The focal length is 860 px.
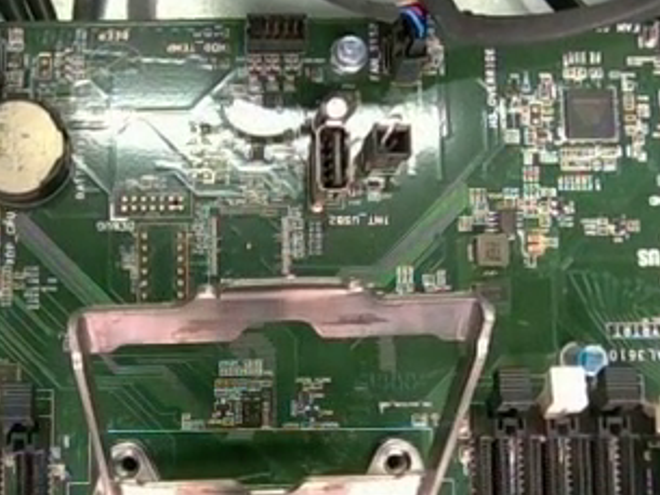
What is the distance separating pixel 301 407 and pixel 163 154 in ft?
0.202

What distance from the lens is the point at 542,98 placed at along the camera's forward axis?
197 millimetres

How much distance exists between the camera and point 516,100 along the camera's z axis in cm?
19.6

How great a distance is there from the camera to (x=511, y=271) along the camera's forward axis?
0.620ft

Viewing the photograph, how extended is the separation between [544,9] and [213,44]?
79 millimetres

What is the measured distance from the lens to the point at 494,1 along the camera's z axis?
0.214 m

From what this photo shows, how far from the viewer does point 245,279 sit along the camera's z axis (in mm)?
184

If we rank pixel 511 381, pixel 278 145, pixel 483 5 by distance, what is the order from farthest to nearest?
pixel 483 5, pixel 278 145, pixel 511 381

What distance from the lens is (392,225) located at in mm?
187

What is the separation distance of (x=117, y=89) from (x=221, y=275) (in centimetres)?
4.6

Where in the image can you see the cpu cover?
(169,318)

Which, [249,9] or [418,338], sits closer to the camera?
[418,338]

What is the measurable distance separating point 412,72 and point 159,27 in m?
0.056

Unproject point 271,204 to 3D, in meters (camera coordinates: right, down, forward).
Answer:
(-0.013, -0.009, 0.185)

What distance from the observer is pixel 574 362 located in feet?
0.610

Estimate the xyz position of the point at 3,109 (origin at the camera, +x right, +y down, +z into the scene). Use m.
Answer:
(-0.068, -0.029, 0.175)

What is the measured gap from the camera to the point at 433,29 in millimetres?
197

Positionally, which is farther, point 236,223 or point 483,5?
point 483,5
